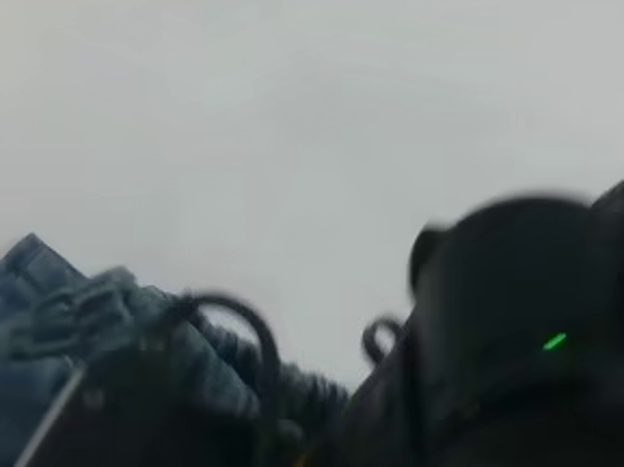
What's the camera's distance to the spot at pixel column 216, row 63, in cm? Format: JSON
=> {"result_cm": 66.4}
Tell me the distance from the camera to the spot at pixel column 184, row 91. (in cm) Format: JSON
=> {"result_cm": 64.8}
Depth estimate for the spot at pixel column 309, row 327, please. (in cm) Format: JSON
=> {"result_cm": 59.9}
How far away from the viewer does the spot at pixel column 359, row 178 sit, in cm? Format: JSON
=> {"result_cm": 65.5}
What distance is the spot at pixel column 182, row 81 from the camera at, in cm? Format: JSON
=> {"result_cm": 65.1}
What depth does the camera see the spot at pixel column 376, row 316 at, in cm? Format: JSON
=> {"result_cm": 61.3}
Checking: how far is the spot at pixel column 277, row 305 from my camera right now, in cm? Format: JSON
=> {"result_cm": 59.9}
